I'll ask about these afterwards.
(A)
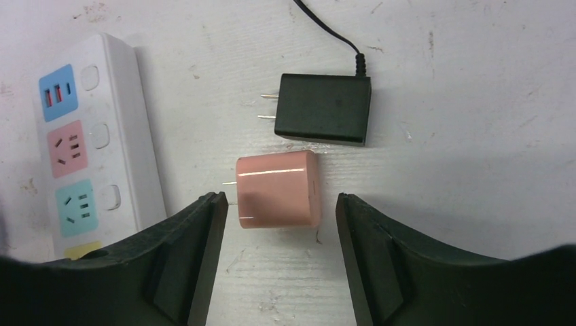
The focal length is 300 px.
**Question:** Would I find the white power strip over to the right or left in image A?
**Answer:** left

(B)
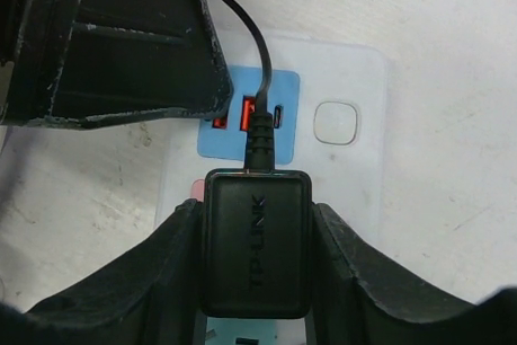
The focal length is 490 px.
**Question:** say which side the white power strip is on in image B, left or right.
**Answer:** right

